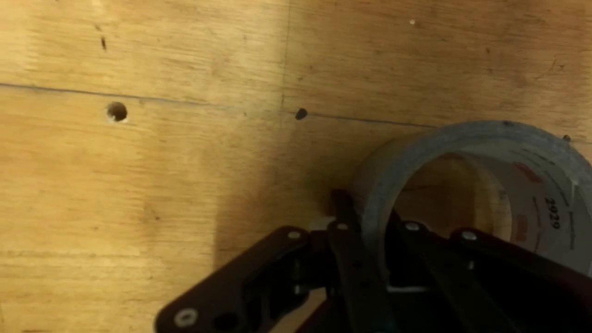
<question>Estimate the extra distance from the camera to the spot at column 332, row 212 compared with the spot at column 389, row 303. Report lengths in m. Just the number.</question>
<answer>0.094</answer>
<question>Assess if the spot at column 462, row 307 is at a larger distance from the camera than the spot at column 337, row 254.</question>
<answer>No</answer>
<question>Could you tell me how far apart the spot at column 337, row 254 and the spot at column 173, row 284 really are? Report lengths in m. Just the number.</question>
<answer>0.102</answer>
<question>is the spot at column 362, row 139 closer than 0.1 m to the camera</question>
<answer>No</answer>
